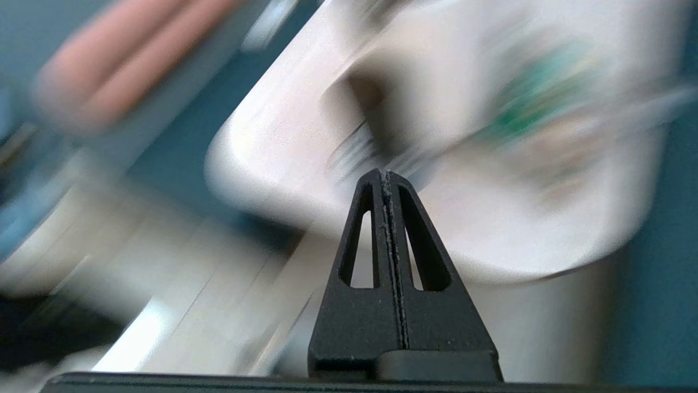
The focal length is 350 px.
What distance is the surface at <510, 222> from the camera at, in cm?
42.9 cm
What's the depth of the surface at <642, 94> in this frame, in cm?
42.4 cm
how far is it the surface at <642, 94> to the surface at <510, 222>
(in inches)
9.0 in
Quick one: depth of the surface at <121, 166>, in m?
1.111 m
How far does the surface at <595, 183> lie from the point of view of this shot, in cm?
42.3 cm
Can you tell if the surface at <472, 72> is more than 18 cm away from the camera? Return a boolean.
true
